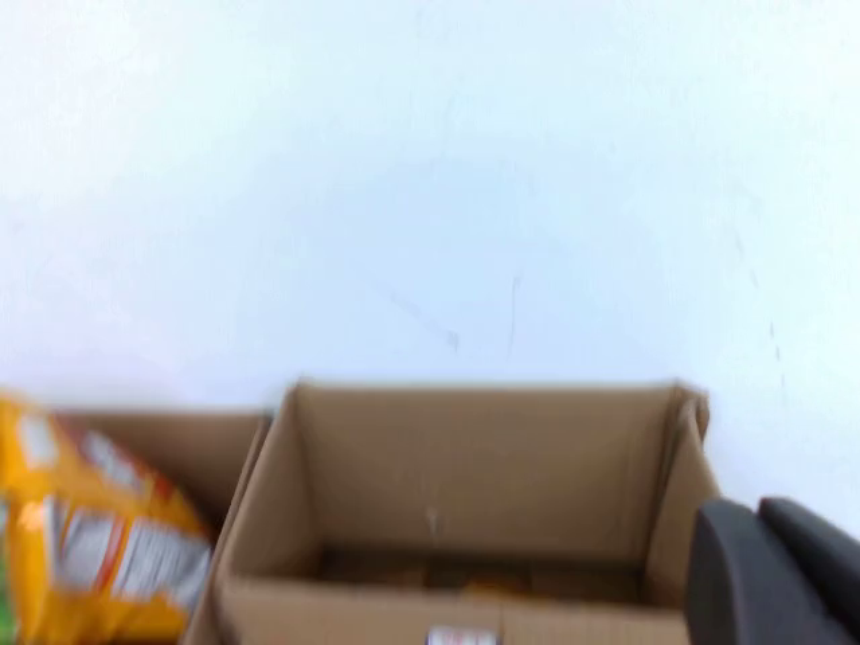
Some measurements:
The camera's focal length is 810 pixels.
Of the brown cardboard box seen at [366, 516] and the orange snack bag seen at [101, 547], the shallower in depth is the orange snack bag.
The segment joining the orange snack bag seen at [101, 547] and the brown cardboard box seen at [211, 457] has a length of 157 mm.
